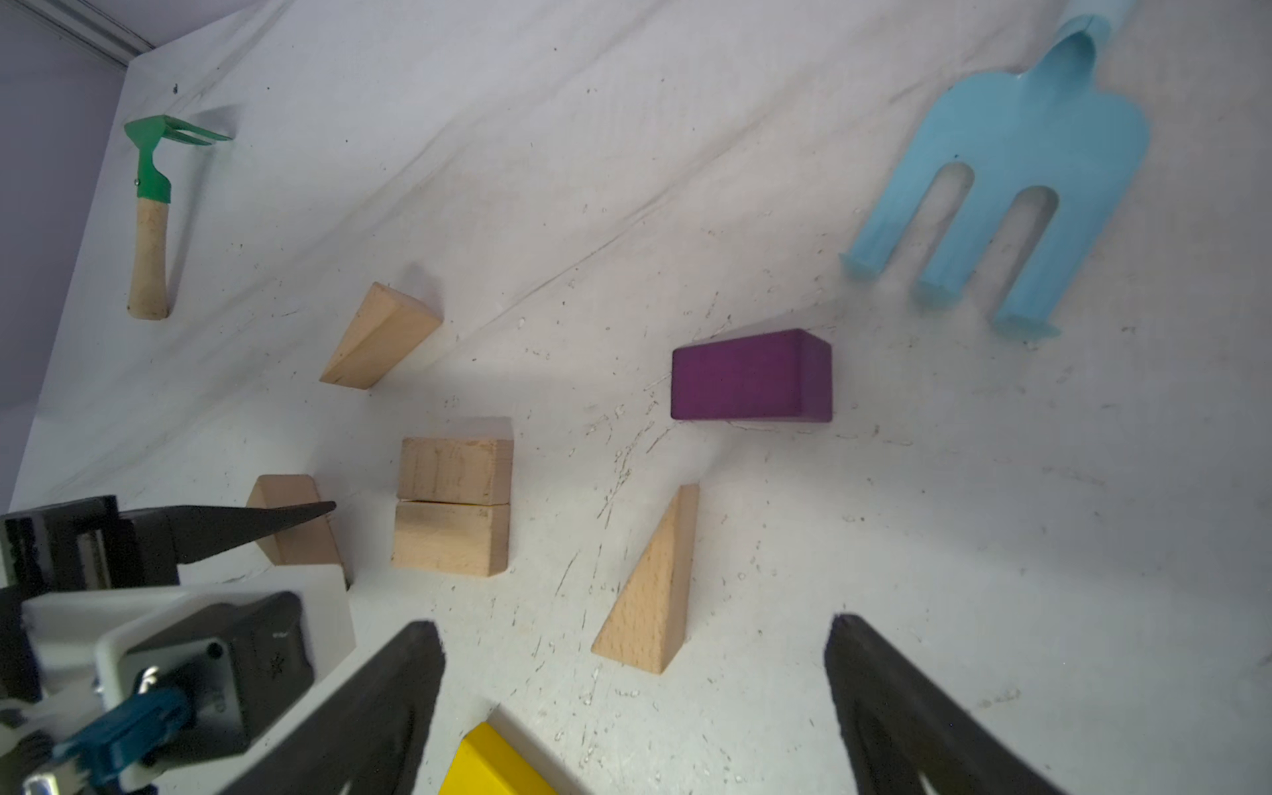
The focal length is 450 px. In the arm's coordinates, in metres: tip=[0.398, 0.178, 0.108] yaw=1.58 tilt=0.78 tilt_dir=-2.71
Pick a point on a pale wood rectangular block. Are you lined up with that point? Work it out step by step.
Pale wood rectangular block: pixel (452, 470)
Going straight down, the gripper lands at: (717, 579)
Offset right in the picture ≈ -0.124 m
Offset up in the picture ≈ 0.042 m
Picture right, in the arm's axes = (cos(yaw), sin(yaw)) = (cos(1.58), sin(1.58)) = (-0.009, 1.000)
Picture up, in the arm's axes = (-sin(yaw), cos(yaw)) = (-1.000, -0.009)
Move = offset right × picture right + offset up × picture up = -0.124 × (-0.009, 1.000) + 0.042 × (-1.000, -0.009) = (-0.041, -0.124) m
Target = tip + move = (0.398, 0.178) + (-0.041, -0.124) = (0.357, 0.054) m
Distance to move = √((-0.041)² + (-0.124)²) = 0.131 m
Lined up (within 0.02 m)? 0.131 ≥ 0.02, so no
